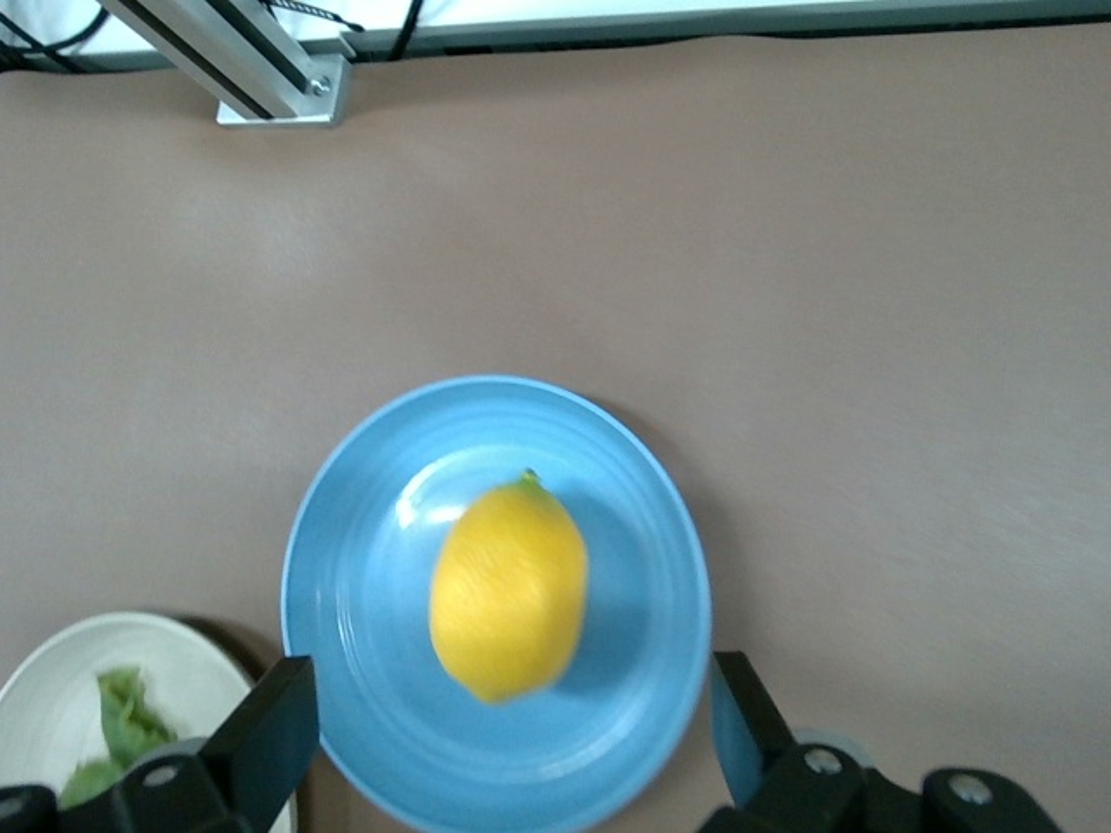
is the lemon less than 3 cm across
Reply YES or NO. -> NO.
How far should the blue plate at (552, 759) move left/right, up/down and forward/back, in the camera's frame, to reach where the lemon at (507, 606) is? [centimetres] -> Left 1.6 cm / up 7.6 cm / back 3.6 cm.
